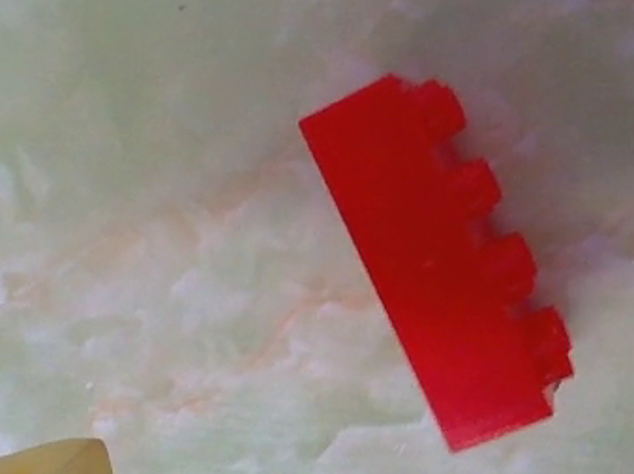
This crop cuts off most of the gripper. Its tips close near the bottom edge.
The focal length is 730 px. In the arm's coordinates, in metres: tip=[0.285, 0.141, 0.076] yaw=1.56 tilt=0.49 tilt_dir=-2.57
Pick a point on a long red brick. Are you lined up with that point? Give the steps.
Long red brick: pixel (437, 263)
Spot straight below the gripper: (439, 372)
Offset right in the image: about 0.001 m
Offset up in the image: about 0.020 m
Image right, in the arm's axes = (cos(yaw), sin(yaw)) = (cos(1.56), sin(1.56)) = (0.011, 1.000)
Image up, in the arm's axes = (-sin(yaw), cos(yaw)) = (-1.000, 0.011)
Move = offset right * image right + offset up * image up = 0.001 * (0.011, 1.000) + 0.020 * (-1.000, 0.011) = (-0.020, 0.001) m
New position = tip + move = (0.285, 0.141) + (-0.020, 0.001) = (0.265, 0.142) m
Distance to move = sqrt((-0.020)^2 + 0.001^2) = 0.02002 m
Lined up (within 0.02 m)? 0.02002 >= 0.02, so no
